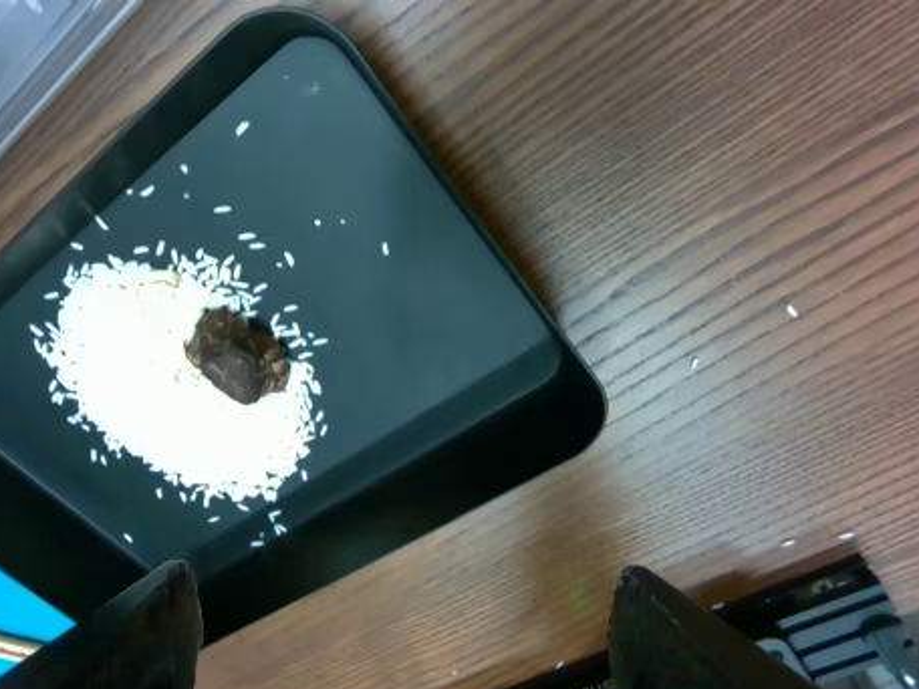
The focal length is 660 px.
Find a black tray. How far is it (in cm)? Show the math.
Position in the image: (462, 401)
Endpoints: (51, 201), (391, 549)
Size in the image = sqrt((391 - 51)^2 + (549 - 201)^2) = 487 px
Physical size: about 19.9 cm
Depth = focal length * physical size / size in the image = 660 * 19.9 / 487 = 27.0 cm
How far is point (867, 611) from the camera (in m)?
0.318
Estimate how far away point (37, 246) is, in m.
0.258
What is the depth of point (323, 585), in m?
0.304
